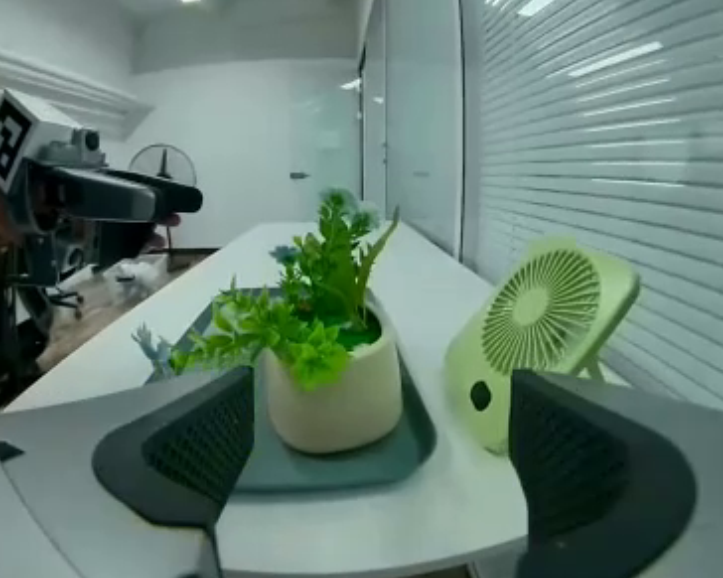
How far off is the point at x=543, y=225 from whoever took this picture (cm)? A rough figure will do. 40 cm.
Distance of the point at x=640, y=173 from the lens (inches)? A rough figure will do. 8 in.
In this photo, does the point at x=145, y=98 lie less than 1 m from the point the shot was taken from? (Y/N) N.
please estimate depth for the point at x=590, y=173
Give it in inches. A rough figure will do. 11 in.
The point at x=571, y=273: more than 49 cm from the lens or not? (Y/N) N.
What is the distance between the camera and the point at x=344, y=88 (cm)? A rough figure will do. 315 cm.
